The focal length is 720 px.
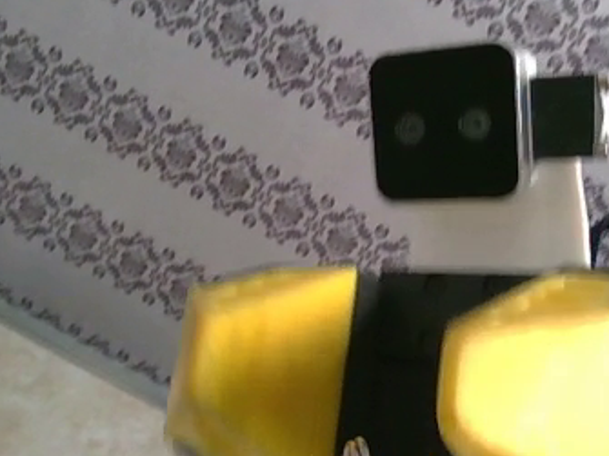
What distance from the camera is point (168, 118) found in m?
0.70

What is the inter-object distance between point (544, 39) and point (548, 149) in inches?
18.62

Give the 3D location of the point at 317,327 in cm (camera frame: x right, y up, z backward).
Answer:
(0.3, -2.2, -15.8)

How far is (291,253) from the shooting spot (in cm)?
71.8

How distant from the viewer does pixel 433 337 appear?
0.18 m

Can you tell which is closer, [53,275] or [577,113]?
[577,113]

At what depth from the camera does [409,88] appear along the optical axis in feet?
0.64

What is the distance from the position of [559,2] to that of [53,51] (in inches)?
18.54

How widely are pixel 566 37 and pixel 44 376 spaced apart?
0.55 meters

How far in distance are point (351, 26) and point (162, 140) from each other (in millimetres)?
216

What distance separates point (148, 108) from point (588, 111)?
0.58m

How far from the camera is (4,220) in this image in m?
0.78

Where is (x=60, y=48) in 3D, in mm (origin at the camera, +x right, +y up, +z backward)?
(-232, 172, -707)

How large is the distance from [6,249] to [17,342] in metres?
0.14

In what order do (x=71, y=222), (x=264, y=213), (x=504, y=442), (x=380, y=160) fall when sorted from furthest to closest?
(x=71, y=222)
(x=264, y=213)
(x=380, y=160)
(x=504, y=442)

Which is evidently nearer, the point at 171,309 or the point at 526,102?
the point at 526,102

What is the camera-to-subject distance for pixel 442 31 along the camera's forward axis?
2.050 feet

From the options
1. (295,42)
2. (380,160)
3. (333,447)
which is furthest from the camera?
(295,42)

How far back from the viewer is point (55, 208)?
2.492 feet

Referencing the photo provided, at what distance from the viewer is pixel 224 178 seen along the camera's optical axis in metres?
0.71

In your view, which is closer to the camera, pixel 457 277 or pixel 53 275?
pixel 457 277

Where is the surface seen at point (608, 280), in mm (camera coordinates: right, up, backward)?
(61, -11, -139)

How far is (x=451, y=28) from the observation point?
0.62 meters
